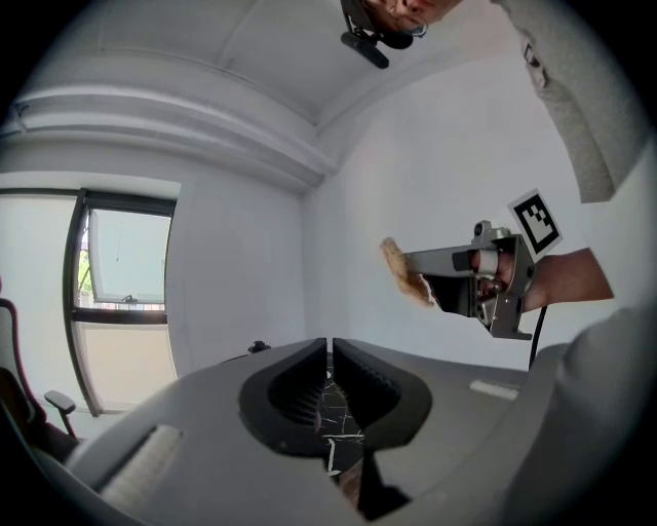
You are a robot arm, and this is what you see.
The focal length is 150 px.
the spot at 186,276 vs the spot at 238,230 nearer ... spot at 186,276
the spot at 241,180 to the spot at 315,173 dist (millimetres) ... 629
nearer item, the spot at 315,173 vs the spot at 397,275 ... spot at 397,275
